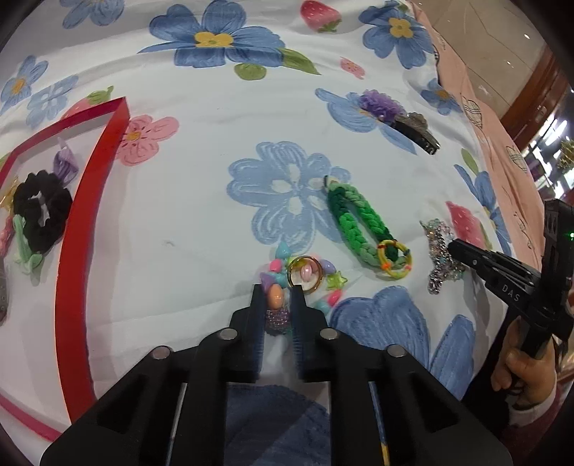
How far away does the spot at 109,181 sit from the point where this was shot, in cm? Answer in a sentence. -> Looking through the camera, the spot at 109,181 is about 13.8cm away.
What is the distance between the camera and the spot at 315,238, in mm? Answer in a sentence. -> In this image, the depth of the spot at 315,238 is roughly 157mm.
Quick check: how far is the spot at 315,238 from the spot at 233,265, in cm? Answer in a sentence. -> The spot at 315,238 and the spot at 233,265 are 6.2cm apart.
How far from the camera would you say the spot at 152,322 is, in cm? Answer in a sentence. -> From the viewpoint of this photo, the spot at 152,322 is 10.2cm away.
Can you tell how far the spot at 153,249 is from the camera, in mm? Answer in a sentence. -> In this image, the depth of the spot at 153,249 is roughly 123mm.
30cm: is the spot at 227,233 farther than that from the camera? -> no
